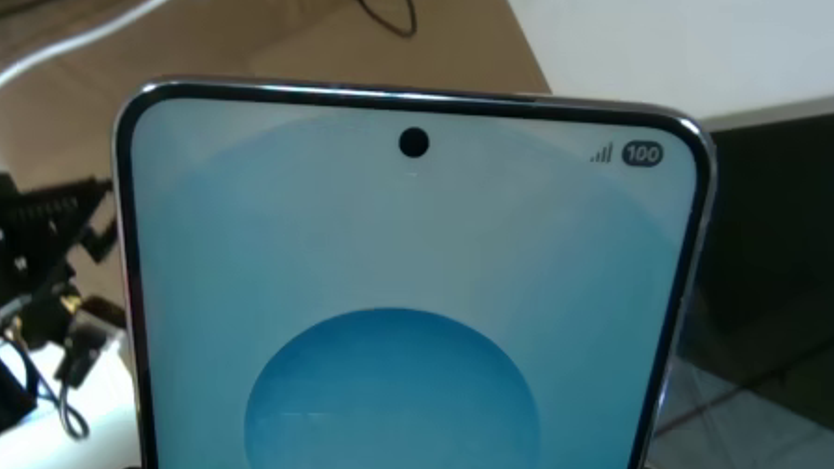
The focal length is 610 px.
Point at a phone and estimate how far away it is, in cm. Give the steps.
Pixel: (408, 250)
Edge pixels: (134, 351), (667, 351)
Size in the image = 667 - 134 = 533 px
Real size: about 6.9 cm
Depth = focal length * real size / size in the image = 610 * 6.9 / 533 = 7.9 cm
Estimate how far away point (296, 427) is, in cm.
8.2
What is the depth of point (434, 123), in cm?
7.0
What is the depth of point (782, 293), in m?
0.85
